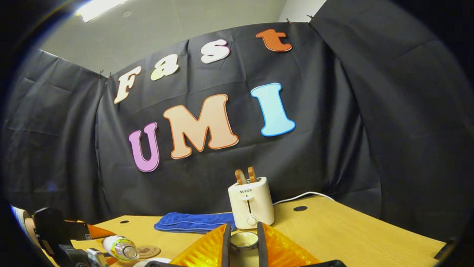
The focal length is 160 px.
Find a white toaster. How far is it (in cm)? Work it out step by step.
Pixel: (251, 203)
Opposite edges: (231, 208), (271, 199)
Size in pixels = √((271 - 231)² + (208 - 199)²) = 41 px
Real size ≈ 13.1 cm
Distance from the camera = focal length × real size / size in pixels = 160 × 13.1 / 41 = 51.1 cm
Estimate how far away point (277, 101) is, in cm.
81.9
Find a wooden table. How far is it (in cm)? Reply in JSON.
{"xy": [350, 241], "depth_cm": 25.7}
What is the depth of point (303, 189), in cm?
72.1
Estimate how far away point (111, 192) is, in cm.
85.5
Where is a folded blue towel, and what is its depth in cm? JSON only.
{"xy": [193, 221], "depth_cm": 55.7}
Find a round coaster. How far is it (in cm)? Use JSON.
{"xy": [148, 251], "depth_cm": 34.6}
